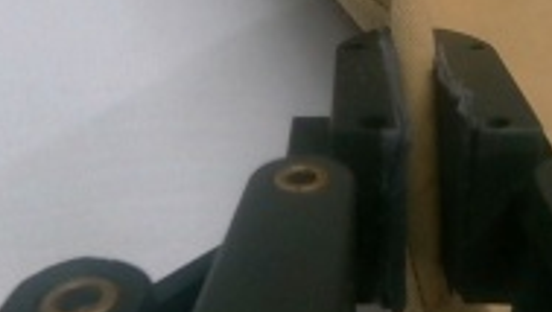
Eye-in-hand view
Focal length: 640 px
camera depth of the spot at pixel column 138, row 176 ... 11.8 centimeters
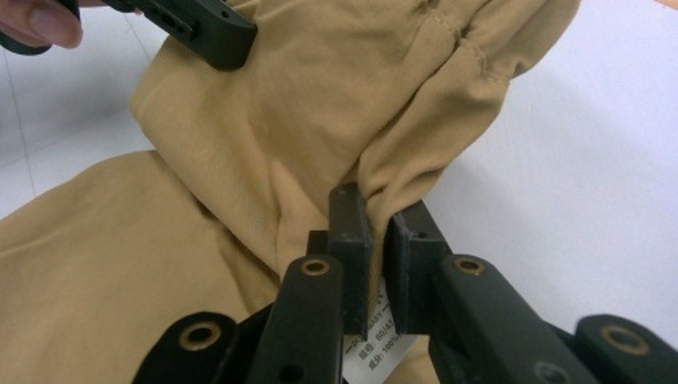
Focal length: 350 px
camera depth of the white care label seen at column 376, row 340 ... 8.4 centimeters
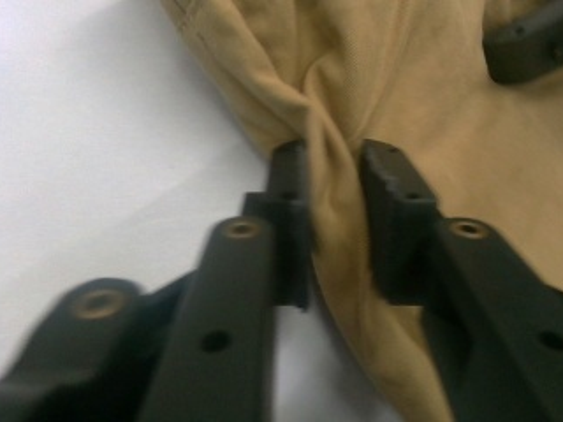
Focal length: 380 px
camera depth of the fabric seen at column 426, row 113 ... 11.6 centimeters
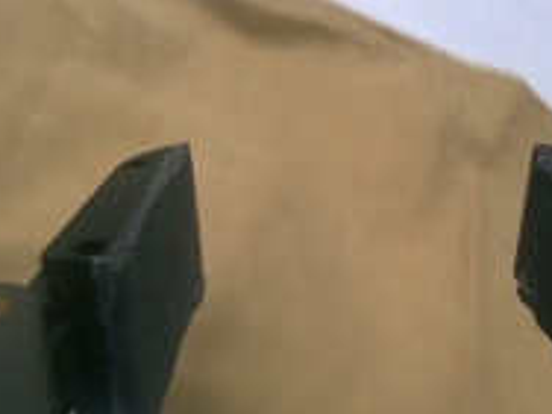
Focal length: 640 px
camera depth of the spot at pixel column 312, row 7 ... 23.2 centimeters
